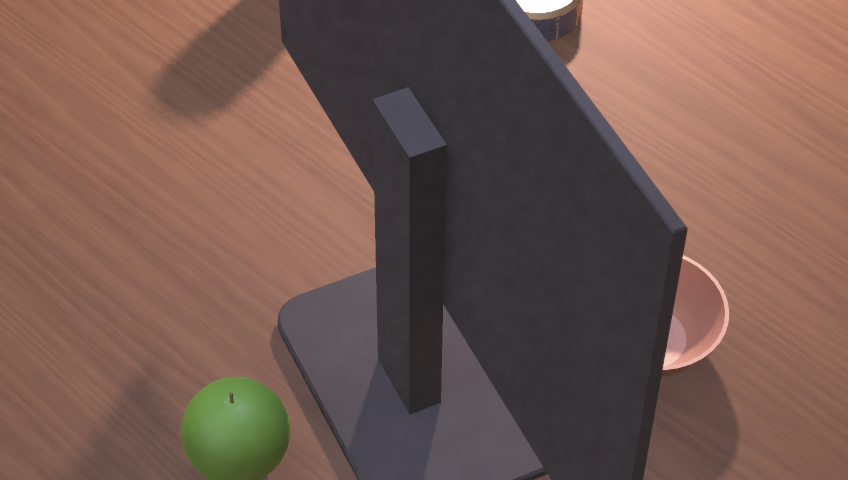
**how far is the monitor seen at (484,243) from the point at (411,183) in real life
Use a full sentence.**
The Euclidean distance from the point at (411,183) to the monitor seen at (484,243) measures 0.06 m.

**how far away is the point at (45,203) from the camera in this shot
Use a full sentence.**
The distance between the lens and the point at (45,203) is 1.44 m.

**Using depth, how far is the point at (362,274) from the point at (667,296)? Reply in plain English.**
Straight-line distance, the point at (362,274) to the point at (667,296): 0.53 m.

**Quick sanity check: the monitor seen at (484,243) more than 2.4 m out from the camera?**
no

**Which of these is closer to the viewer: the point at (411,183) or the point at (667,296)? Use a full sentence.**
Between the point at (411,183) and the point at (667,296), the one more in the foreground is the point at (667,296).

